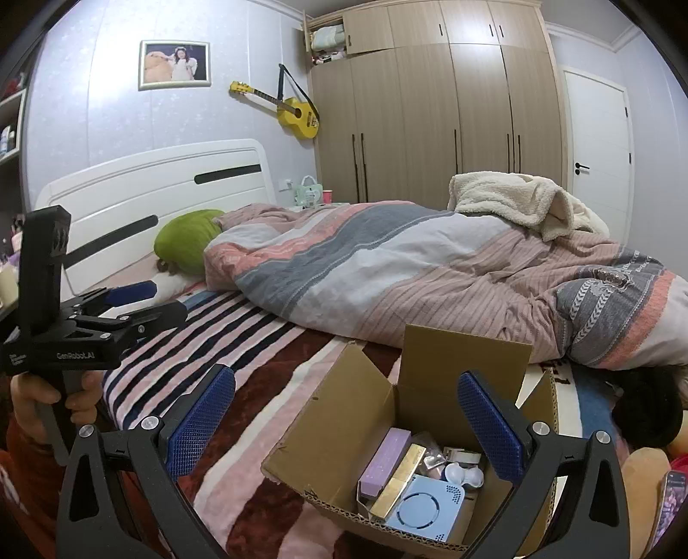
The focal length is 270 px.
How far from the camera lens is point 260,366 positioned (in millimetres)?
475

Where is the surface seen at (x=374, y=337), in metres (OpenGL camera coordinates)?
(0.059, -0.083, -0.486)

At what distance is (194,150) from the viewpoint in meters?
1.120

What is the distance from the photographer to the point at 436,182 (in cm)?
183.4

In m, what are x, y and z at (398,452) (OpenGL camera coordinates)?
(0.059, -0.167, -0.239)

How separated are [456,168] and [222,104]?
5.598 feet

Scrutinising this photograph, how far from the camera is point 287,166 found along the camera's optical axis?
1.924m

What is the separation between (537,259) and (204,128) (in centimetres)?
172.3

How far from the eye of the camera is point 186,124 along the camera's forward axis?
3.542ft

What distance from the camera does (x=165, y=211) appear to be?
1.037 meters

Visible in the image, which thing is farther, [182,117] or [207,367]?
[182,117]

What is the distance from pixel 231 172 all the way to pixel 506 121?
6.246 feet

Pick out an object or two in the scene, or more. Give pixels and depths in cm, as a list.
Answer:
- small white double-cup holder (463, 475): 21.4 cm
- yellow guitar (297, 114): 177.6 cm
- white headboard (151, 185): 94.2 cm
- slim gold box (398, 480): 20.5 cm
- open brown cardboard box (344, 413): 21.2 cm
- lilac rectangular case (384, 458): 23.4 cm

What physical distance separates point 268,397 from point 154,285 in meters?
0.265

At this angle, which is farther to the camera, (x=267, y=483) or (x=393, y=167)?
(x=393, y=167)

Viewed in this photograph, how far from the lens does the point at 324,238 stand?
0.752 metres

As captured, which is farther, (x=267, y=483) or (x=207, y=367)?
(x=207, y=367)

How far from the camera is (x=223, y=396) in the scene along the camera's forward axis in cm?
10.0
